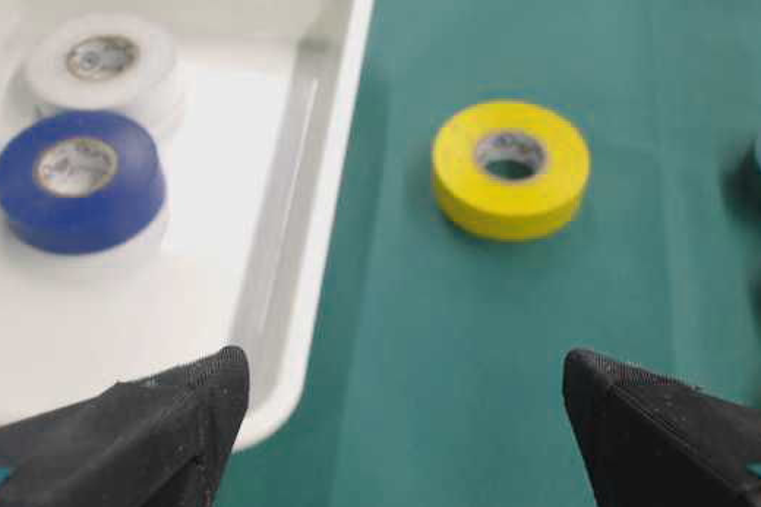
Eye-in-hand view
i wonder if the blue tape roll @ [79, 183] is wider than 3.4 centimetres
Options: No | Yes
Yes
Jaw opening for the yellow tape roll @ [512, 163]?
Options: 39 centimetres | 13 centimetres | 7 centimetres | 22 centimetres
7 centimetres
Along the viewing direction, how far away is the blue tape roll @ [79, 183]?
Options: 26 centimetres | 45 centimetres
45 centimetres
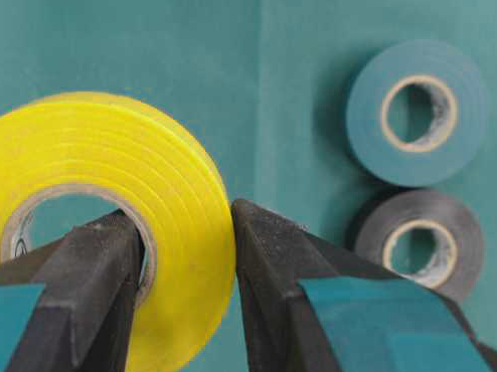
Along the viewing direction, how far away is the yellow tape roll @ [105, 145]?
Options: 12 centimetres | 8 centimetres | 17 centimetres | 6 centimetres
12 centimetres
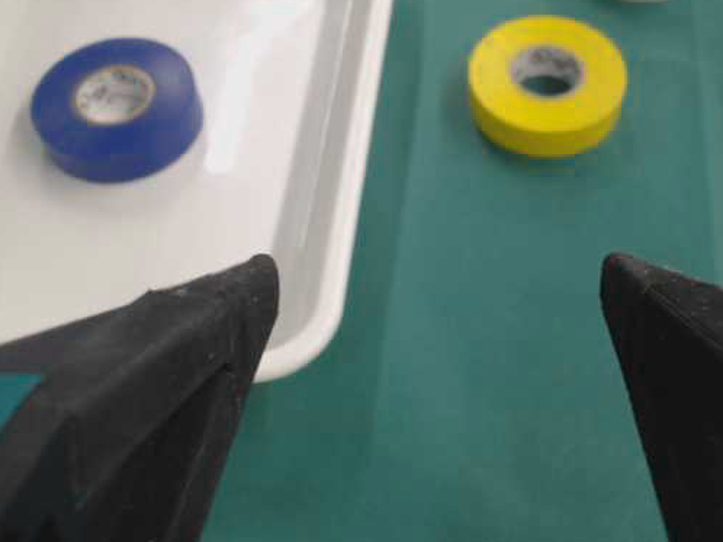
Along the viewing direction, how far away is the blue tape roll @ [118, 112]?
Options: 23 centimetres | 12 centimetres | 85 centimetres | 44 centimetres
44 centimetres
